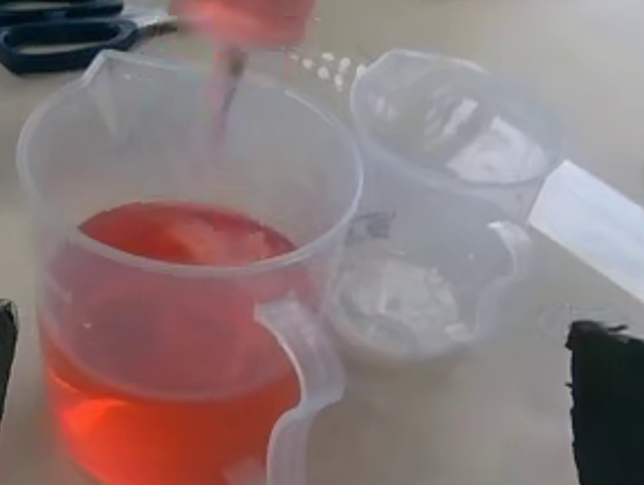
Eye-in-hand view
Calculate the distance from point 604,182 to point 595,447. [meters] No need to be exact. 0.35 meters.
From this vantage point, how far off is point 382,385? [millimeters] 311 millimeters.
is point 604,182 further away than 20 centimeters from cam Yes.
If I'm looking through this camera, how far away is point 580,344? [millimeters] 105 millimeters.
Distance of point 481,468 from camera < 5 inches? No.
